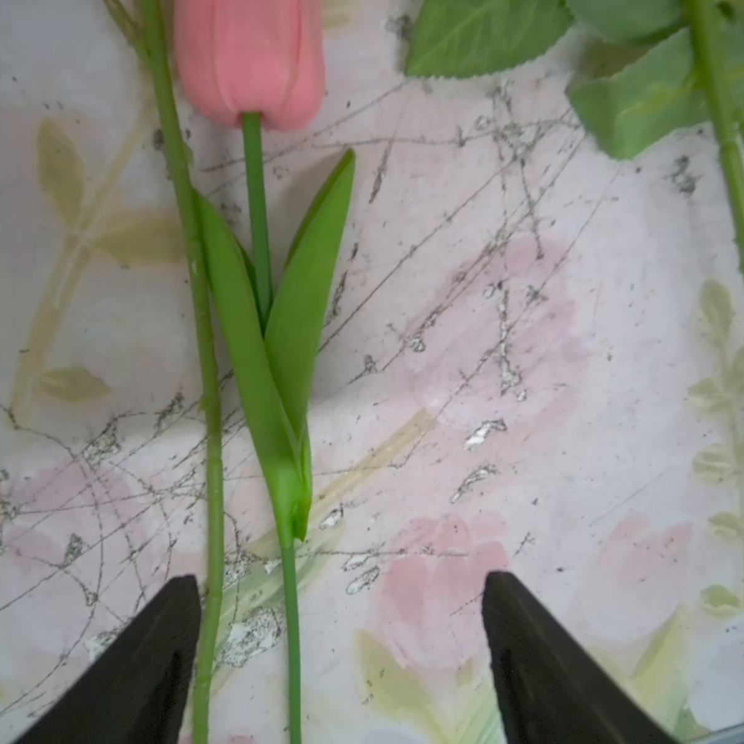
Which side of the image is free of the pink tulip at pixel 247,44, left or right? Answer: Right
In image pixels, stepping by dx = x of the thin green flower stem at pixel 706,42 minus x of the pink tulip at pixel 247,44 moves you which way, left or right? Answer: Right
